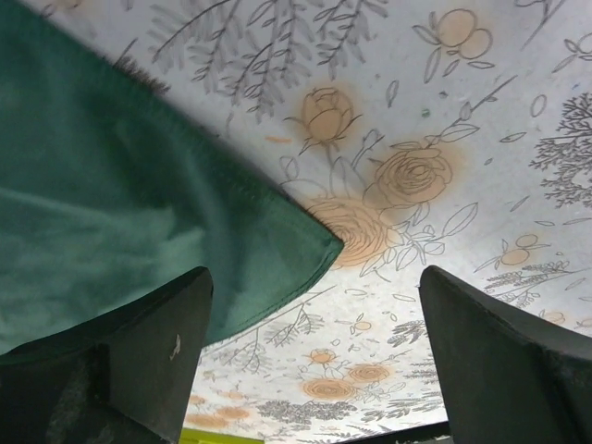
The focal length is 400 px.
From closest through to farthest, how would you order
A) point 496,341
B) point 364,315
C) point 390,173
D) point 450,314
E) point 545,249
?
point 496,341 < point 450,314 < point 390,173 < point 545,249 < point 364,315

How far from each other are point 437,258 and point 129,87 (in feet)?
0.449

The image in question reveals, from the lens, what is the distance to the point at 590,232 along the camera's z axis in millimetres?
154

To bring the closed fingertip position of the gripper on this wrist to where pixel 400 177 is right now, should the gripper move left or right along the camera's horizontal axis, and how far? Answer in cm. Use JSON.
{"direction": "right", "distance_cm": 3.0}

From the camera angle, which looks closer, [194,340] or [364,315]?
[194,340]

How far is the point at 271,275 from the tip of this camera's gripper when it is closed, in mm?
35

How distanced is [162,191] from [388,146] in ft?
0.286

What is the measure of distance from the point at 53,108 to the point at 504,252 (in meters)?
0.180

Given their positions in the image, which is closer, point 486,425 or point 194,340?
point 486,425

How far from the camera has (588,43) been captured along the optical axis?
0.339 feet

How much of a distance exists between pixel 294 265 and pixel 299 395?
17.4cm

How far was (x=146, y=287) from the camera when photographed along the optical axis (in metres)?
0.207

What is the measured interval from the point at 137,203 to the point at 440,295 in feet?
0.395

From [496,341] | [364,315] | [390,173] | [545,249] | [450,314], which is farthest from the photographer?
[364,315]

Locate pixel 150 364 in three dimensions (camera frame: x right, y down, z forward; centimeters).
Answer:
(-3.5, 3.5, 9.8)

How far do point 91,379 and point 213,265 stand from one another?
112 millimetres

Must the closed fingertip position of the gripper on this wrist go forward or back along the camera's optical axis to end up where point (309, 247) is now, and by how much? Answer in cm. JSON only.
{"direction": "forward", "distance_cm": 1.9}

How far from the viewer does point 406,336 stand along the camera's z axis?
0.739 ft

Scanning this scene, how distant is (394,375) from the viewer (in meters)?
0.265

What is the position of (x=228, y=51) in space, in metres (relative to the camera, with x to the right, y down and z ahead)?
(-0.019, -0.049, 0.116)

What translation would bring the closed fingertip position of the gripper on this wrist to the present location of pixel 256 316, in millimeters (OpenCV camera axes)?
(-27, 26, 47)

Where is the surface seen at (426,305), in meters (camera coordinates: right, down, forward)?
(0.047, 0.030, 0.142)

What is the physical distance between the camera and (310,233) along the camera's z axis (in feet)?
0.538

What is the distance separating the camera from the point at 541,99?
11.6 cm

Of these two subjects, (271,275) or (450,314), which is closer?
(450,314)

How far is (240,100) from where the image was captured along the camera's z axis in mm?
127

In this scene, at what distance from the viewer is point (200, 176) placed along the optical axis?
0.150 m
